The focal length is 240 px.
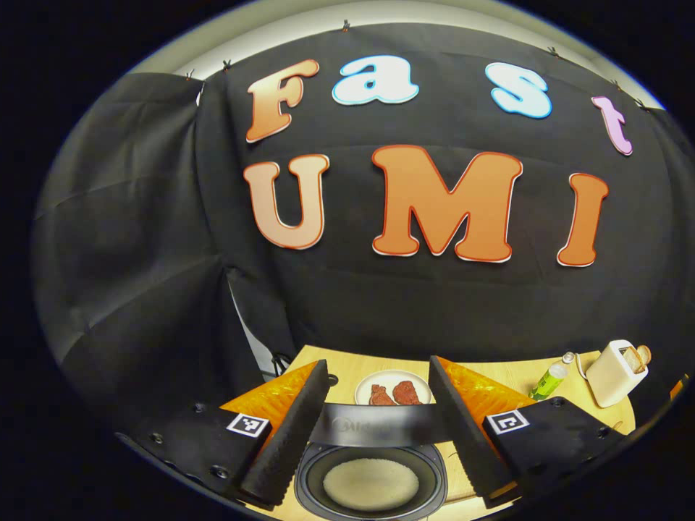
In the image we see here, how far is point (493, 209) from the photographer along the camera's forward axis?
17.67 inches

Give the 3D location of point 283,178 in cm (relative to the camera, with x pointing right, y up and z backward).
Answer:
(-19.4, 27.4, -62.9)

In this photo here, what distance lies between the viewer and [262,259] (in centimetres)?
84.2

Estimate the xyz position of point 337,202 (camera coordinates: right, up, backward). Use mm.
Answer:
(-30, 173, -595)

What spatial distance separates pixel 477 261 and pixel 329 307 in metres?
0.491

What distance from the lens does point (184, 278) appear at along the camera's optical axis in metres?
0.655

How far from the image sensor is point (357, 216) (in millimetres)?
588

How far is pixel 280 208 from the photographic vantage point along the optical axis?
67.6cm

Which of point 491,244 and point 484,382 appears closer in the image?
point 484,382

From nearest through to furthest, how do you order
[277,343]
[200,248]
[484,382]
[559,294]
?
[484,382] < [559,294] < [200,248] < [277,343]

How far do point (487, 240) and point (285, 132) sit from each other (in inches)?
25.64

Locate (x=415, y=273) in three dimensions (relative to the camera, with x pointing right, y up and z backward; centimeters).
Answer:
(18.0, -3.8, -58.9)

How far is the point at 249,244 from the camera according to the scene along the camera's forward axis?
0.813 metres

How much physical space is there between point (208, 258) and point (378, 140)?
738 millimetres

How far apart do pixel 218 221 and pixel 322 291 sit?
493 mm

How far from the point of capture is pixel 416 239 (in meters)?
0.549

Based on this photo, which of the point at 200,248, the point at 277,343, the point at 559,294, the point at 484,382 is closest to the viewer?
the point at 484,382

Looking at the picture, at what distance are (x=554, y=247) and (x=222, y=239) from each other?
108.9 cm

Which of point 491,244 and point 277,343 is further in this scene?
point 277,343

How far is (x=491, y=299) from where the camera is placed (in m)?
0.544

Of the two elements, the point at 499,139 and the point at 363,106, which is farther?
the point at 363,106

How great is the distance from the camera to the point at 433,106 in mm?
415

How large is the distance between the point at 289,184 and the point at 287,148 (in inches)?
4.86
